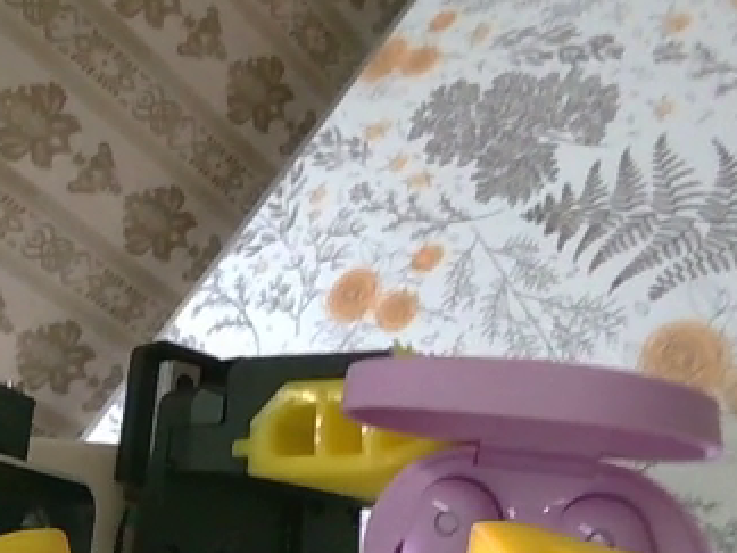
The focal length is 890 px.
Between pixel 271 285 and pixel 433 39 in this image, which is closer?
pixel 271 285

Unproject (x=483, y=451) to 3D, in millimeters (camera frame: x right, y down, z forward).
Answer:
(20, 31, 165)

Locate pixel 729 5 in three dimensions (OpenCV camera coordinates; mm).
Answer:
(211, -160, 542)

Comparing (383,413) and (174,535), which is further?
(174,535)

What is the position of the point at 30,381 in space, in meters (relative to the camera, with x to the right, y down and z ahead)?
(-0.278, 0.087, 0.709)

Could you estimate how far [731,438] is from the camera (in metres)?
0.41

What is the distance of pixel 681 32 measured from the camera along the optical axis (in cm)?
55.1

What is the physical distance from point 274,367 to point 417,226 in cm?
40.5

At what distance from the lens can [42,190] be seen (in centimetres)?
66.7

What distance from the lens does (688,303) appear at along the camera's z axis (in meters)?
0.46

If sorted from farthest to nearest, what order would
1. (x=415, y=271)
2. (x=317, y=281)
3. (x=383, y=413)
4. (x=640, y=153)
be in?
(x=317, y=281), (x=415, y=271), (x=640, y=153), (x=383, y=413)

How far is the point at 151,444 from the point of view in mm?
201

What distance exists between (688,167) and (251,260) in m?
0.31

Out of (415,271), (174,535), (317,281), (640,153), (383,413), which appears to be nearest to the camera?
(383,413)

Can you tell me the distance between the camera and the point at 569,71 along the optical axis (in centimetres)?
58.6

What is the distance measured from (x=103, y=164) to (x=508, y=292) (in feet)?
1.15

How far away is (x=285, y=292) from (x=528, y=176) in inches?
7.34

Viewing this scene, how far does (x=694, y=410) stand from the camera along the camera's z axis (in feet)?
0.44

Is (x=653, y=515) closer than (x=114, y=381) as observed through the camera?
Yes

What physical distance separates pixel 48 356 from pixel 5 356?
0.118ft

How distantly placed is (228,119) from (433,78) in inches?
7.43

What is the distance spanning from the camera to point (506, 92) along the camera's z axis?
23.98 inches

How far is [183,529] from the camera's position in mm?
196
